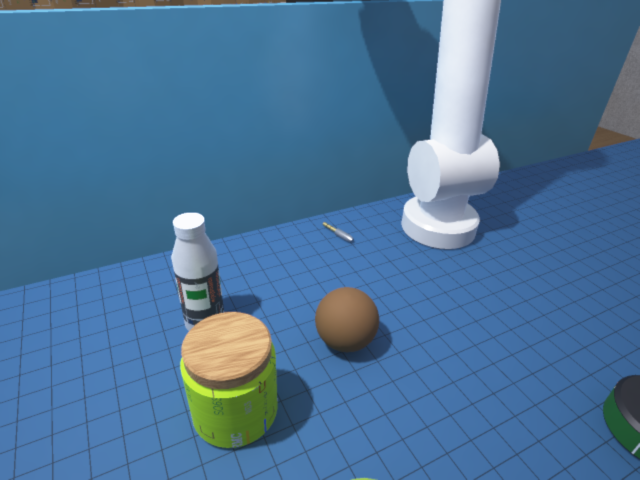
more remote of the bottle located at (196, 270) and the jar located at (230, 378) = the bottle
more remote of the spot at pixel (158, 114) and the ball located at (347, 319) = the spot at pixel (158, 114)
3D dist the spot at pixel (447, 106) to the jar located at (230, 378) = 43.8 cm
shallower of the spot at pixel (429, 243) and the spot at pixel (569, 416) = the spot at pixel (569, 416)
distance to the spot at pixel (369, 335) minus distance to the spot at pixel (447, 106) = -11.9 cm
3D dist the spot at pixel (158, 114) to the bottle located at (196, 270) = 33.8 cm
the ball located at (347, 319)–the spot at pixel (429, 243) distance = 25.8 cm
